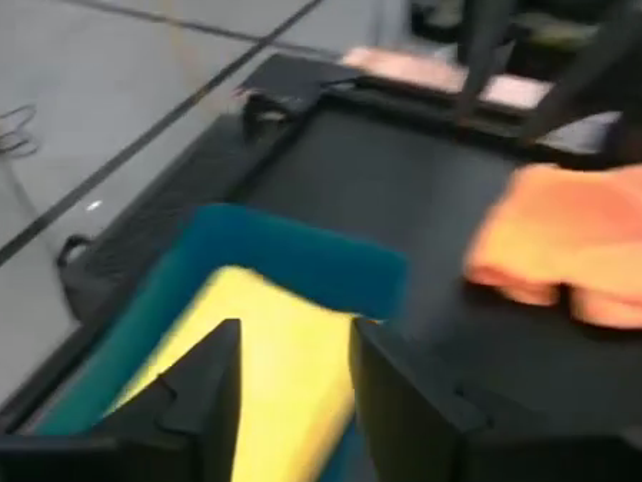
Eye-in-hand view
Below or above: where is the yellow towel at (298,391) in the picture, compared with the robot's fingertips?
The yellow towel at (298,391) appears below the robot's fingertips in the picture.
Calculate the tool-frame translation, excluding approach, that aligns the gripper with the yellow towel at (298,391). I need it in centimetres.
To center the yellow towel at (298,391) on the tool axis, the gripper moves 2.2 cm right and 15.8 cm down.
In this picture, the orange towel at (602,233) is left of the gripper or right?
Right, that's it.
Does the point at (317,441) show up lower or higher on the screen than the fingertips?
In the photo, the point at (317,441) appears lower than the fingertips.
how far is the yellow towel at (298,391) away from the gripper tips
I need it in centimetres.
Approximately 25.7 cm.
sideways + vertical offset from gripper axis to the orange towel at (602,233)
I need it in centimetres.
It's 29.3 cm right and 5.8 cm down in the gripper's frame.
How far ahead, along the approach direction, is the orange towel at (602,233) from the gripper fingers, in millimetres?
Approx. 291 mm.
